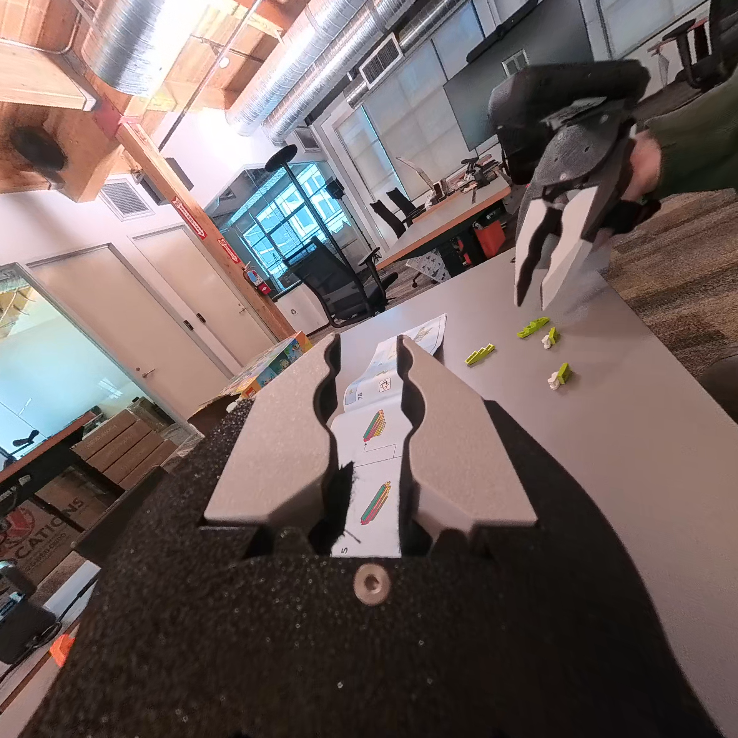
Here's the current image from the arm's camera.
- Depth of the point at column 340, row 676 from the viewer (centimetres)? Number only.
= 4.1
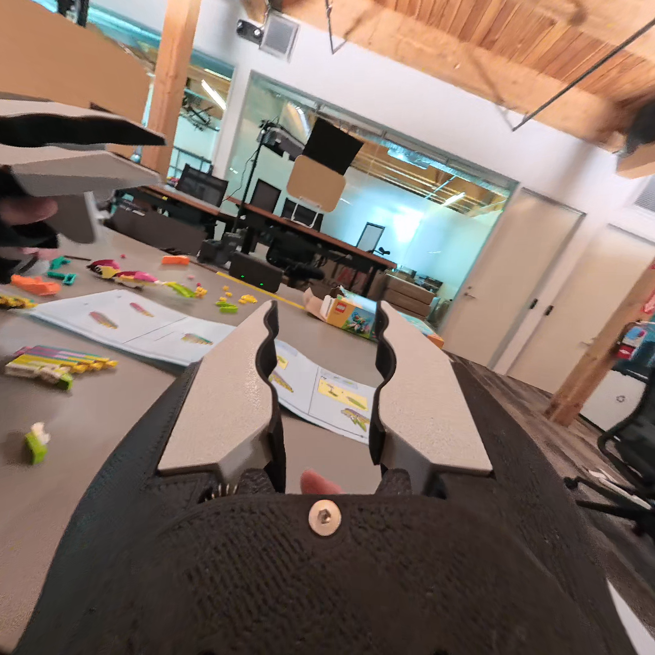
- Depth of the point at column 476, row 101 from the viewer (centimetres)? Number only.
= 333.3
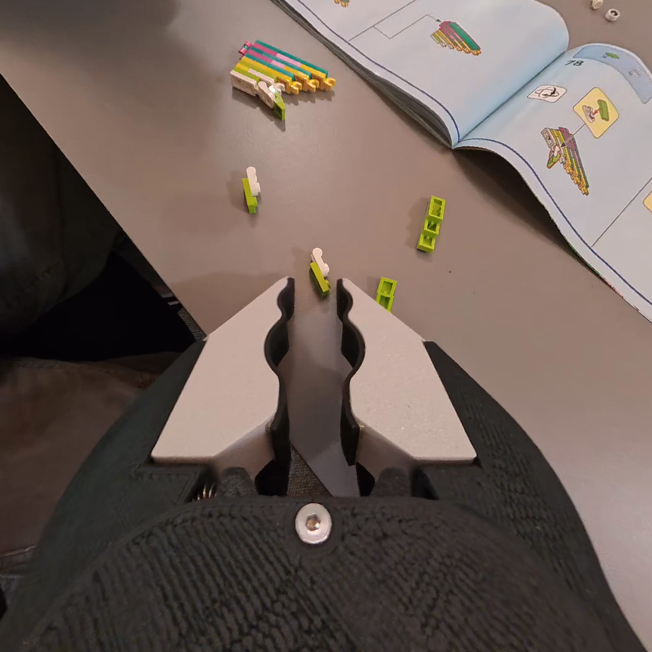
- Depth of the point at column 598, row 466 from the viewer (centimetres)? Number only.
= 15.1
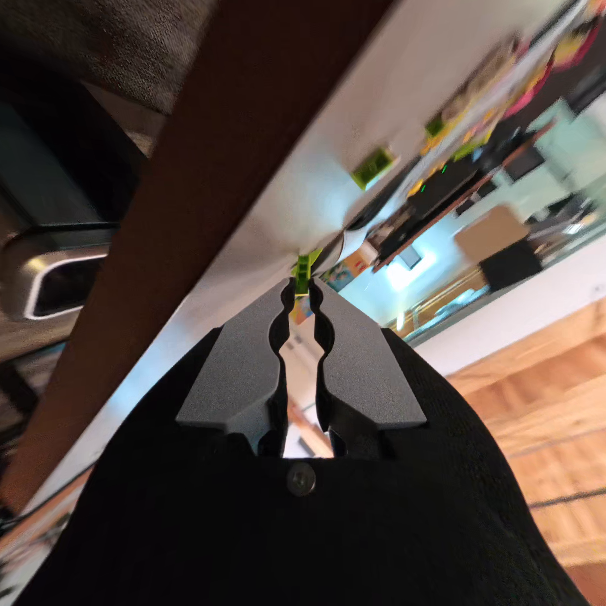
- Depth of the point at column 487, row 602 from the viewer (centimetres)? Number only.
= 3.7
